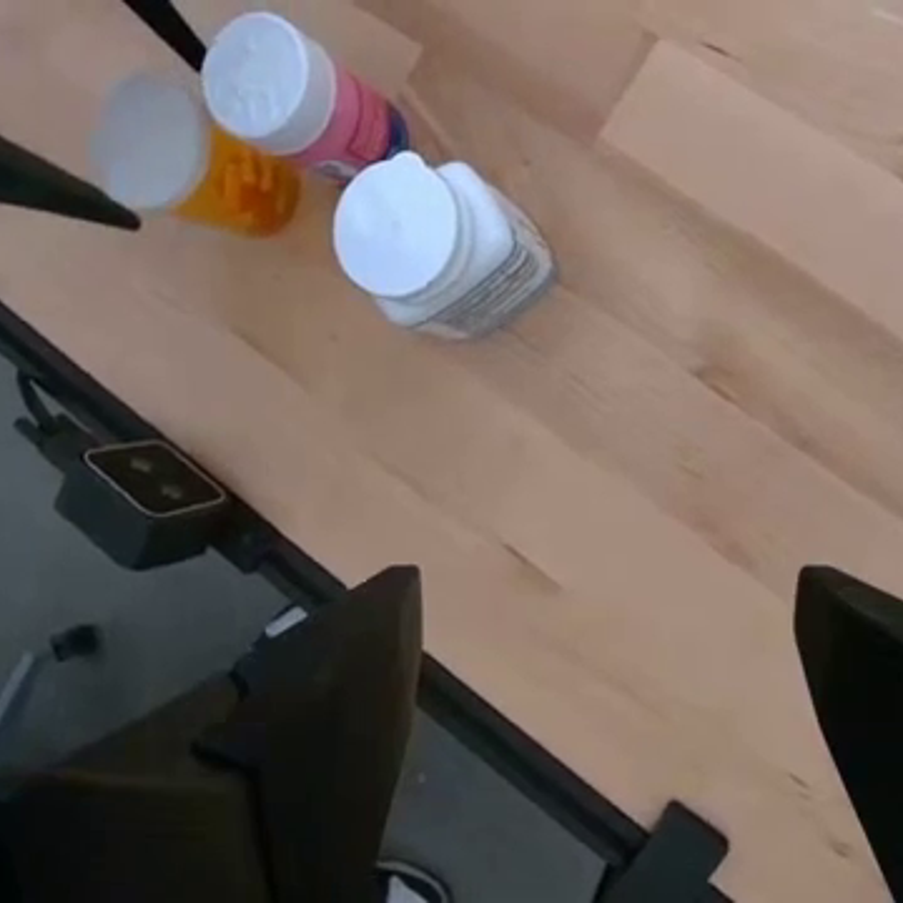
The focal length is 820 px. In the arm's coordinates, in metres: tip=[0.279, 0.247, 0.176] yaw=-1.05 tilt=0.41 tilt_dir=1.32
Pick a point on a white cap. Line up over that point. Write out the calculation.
White cap: pixel (400, 229)
Where the gripper would land: (733, 470)
Error right in the picture: about -0.087 m
Error up in the picture: about 0.073 m
Picture right, in the arm's axes = (cos(yaw), sin(yaw)) = (cos(-1.05), sin(-1.05)) = (0.498, -0.867)
Picture up, in the arm's axes = (-sin(yaw), cos(yaw)) = (0.867, 0.498)
Move = error right * picture right + error up * picture up = -0.087 * (0.498, -0.867) + 0.073 * (0.867, 0.498) = (0.020, 0.112) m
Target = tip + move = (0.279, 0.247) + (0.020, 0.112) = (0.299, 0.359) m
Length of the move = sqrt(0.020^2 + 0.112^2) = 0.114 m
Already lined up (within 0.02 m)? 0.114 >= 0.02, so no
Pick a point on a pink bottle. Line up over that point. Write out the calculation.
Pink bottle: pixel (292, 104)
Where the gripper would land: (733, 470)
Error right in the picture: about -0.127 m
Error up in the picture: about 0.114 m
Picture right, in the arm's axes = (cos(yaw), sin(yaw)) = (cos(-1.05), sin(-1.05)) = (0.498, -0.867)
Picture up, in the arm's axes = (-sin(yaw), cos(yaw)) = (0.867, 0.498)
Move = error right * picture right + error up * picture up = -0.127 * (0.498, -0.867) + 0.114 * (0.867, 0.498) = (0.036, 0.167) m
Target = tip + move = (0.279, 0.247) + (0.036, 0.167) = (0.315, 0.414) m
Length of the move = sqrt(0.036^2 + 0.167^2) = 0.171 m
Already lined up (within 0.02 m)? 0.171 >= 0.02, so no
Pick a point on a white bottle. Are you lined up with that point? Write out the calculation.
White bottle: pixel (442, 252)
Where the gripper would land: (733, 470)
Error right in the picture: about -0.075 m
Error up in the picture: about 0.066 m
Picture right, in the arm's axes = (cos(yaw), sin(yaw)) = (cos(-1.05), sin(-1.05)) = (0.498, -0.867)
Picture up, in the arm's axes = (-sin(yaw), cos(yaw)) = (0.867, 0.498)
Move = error right * picture right + error up * picture up = -0.075 * (0.498, -0.867) + 0.066 * (0.867, 0.498) = (0.020, 0.098) m
Target = tip + move = (0.279, 0.247) + (0.020, 0.098) = (0.299, 0.345) m
Length of the move = sqrt(0.020^2 + 0.098^2) = 0.100 m
Lined up (within 0.02 m)? 0.100 >= 0.02, so no
